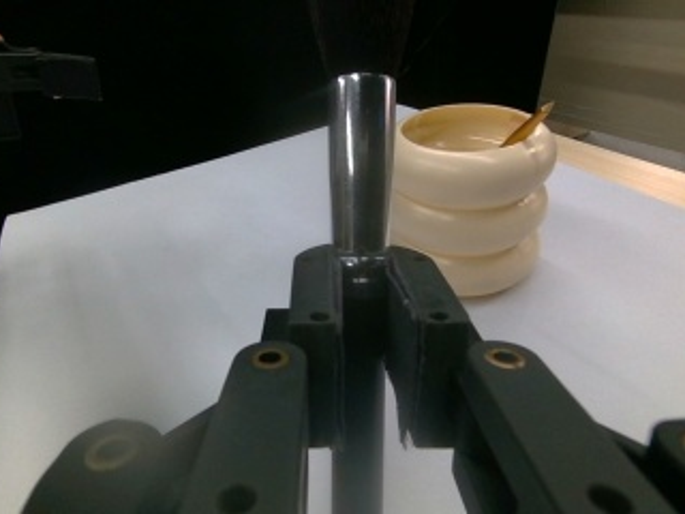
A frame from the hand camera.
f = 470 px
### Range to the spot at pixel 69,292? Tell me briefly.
Around 34.4 cm.

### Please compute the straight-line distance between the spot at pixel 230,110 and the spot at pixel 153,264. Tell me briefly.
I get 56.3 cm.

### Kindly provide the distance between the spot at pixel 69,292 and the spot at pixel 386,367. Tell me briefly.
~33.5 cm

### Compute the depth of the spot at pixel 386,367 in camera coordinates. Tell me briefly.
It's roughly 8.9 cm from the lens.

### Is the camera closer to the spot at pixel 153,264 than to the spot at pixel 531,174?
no

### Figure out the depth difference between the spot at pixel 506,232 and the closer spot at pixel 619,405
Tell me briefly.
Roughly 4.0 cm farther from the camera.

